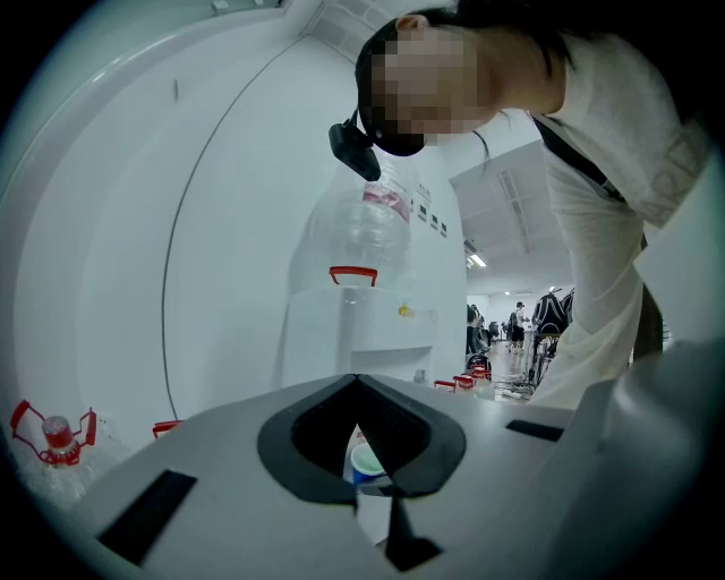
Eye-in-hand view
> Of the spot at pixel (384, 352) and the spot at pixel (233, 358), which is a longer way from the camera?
the spot at pixel (233, 358)
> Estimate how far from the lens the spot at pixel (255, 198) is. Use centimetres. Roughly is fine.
42 centimetres
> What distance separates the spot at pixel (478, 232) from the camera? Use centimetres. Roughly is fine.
436 centimetres
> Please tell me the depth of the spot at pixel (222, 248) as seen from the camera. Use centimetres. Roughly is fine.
37 centimetres
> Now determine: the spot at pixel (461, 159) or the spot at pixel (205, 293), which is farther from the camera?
the spot at pixel (461, 159)
